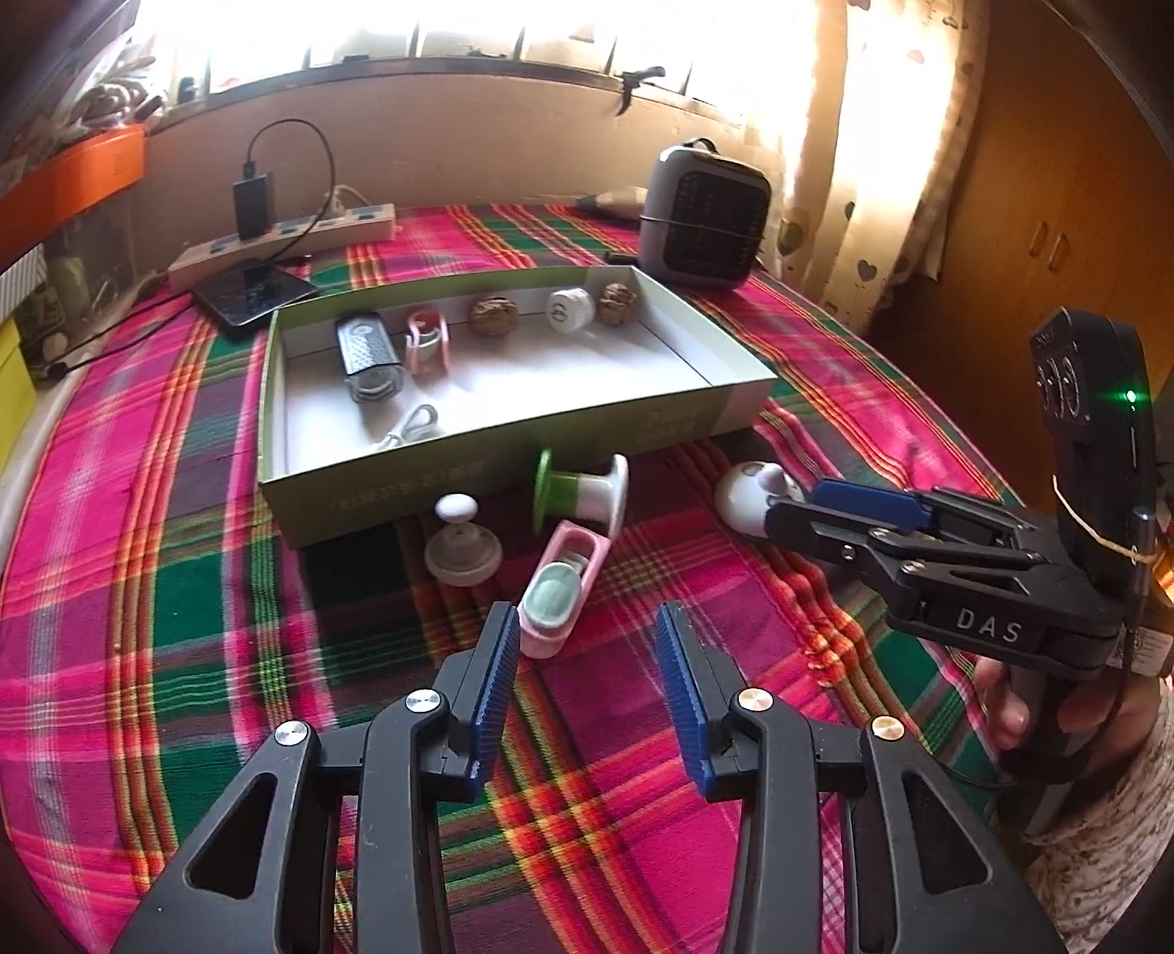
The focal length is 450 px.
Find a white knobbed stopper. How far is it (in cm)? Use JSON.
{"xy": [461, 547], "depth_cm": 14.3}
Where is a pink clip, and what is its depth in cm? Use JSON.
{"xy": [428, 340], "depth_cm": 22.1}
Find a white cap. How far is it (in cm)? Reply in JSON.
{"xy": [571, 309], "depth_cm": 25.8}
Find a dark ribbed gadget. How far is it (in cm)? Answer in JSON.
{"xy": [365, 357], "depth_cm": 18.8}
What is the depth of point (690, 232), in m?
0.33
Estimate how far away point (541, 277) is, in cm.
26.7
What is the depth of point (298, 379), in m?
0.20
